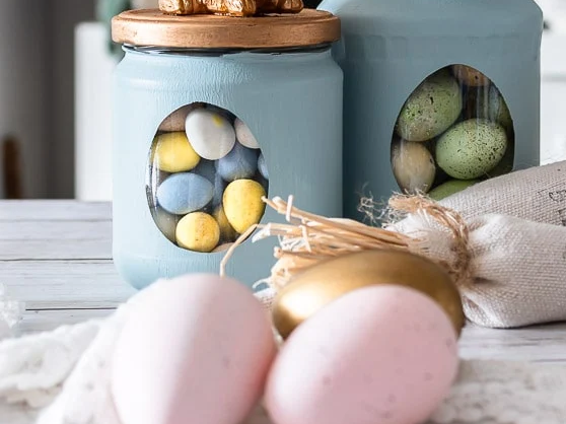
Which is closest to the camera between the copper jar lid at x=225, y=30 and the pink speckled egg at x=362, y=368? The pink speckled egg
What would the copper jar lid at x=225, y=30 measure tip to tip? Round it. 0.09 m
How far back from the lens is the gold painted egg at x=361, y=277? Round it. 0.58 m
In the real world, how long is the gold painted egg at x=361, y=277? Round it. 0.06 m
